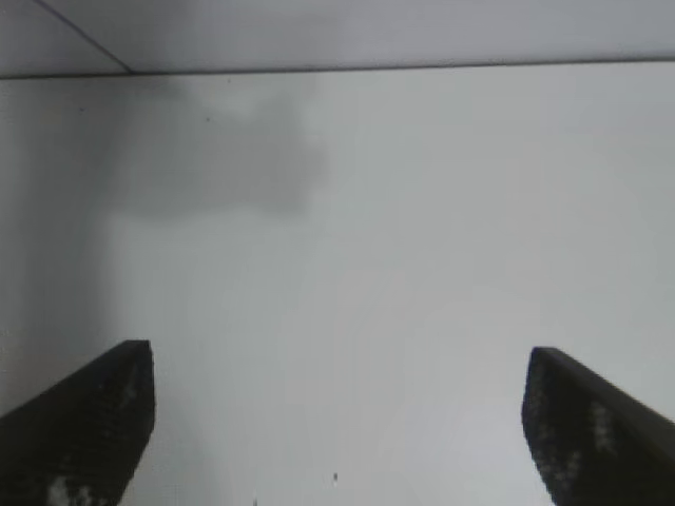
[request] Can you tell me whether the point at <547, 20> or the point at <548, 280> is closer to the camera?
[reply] point at <547, 20>
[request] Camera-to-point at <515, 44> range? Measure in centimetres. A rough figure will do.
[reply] 30
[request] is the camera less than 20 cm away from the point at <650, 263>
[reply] no
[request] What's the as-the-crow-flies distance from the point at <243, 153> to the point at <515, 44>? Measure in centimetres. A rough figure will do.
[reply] 17
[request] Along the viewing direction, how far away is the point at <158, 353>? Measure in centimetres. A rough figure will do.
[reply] 32
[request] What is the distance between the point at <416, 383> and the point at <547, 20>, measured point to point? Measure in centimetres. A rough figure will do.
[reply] 20
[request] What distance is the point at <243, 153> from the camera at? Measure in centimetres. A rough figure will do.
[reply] 33
